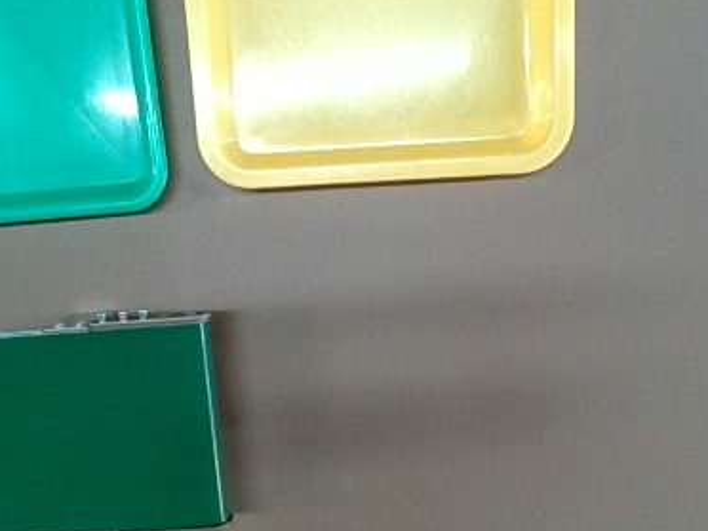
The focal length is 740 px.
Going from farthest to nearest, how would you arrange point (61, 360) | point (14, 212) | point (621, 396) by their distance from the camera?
point (621, 396)
point (14, 212)
point (61, 360)

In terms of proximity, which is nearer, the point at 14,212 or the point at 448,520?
the point at 14,212

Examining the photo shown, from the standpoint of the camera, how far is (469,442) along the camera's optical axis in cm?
58.2

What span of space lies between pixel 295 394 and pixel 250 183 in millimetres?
168

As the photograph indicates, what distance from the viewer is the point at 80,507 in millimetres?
515

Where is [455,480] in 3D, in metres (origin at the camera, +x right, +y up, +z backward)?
(0.083, -0.174, -0.586)

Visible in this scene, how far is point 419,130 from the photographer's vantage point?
55.6 cm

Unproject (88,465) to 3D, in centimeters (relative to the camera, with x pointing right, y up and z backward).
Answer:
(-19.0, -14.3, -51.2)

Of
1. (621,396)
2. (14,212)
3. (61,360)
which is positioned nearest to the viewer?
(61,360)

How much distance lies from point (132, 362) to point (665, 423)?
1.356 feet

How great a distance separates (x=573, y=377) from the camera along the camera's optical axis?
577mm

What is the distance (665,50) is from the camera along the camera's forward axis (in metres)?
0.55

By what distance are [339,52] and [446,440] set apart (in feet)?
1.01

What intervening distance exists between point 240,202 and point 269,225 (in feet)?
0.09

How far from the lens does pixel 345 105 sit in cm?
55.3

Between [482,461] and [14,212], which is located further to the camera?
[482,461]

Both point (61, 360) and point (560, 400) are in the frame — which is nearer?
point (61, 360)

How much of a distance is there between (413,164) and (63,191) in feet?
0.86

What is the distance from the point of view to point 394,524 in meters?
0.59

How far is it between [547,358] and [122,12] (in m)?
0.41

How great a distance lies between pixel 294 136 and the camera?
0.56m

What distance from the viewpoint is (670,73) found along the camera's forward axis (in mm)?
551

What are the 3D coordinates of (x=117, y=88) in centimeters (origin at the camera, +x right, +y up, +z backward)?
(-17.4, 13.0, -54.9)
